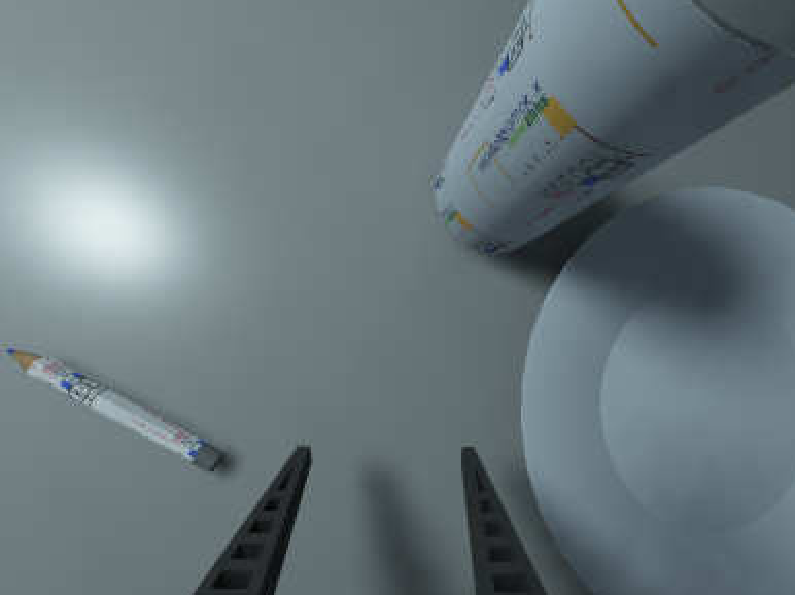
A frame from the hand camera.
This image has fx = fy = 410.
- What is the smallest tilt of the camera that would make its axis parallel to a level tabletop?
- Around 79 deg.
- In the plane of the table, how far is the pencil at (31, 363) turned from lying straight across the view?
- Around 31 deg.
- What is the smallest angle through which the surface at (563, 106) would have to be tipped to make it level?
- Around 90 deg.
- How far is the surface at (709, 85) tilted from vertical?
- Around 0 deg.
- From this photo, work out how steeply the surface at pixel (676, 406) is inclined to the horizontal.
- Around 0 deg.
